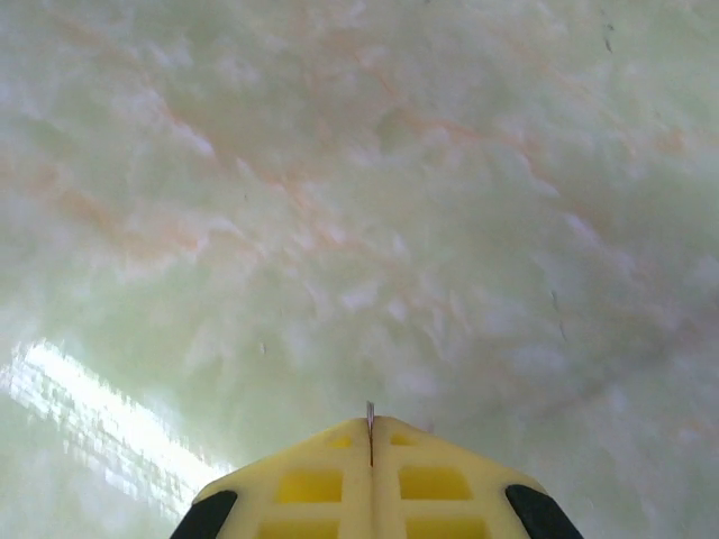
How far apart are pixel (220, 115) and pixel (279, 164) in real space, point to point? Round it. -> My estimate is 1 inch.
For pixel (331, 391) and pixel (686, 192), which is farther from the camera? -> Pixel (686, 192) is further away.
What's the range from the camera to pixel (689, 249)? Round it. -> That's 7 inches.
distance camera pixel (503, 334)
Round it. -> The depth is 7 inches.
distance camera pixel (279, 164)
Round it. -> That's 6 inches.
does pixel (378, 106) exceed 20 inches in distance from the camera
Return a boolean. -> False
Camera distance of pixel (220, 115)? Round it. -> Pixel (220, 115) sits about 6 inches away.
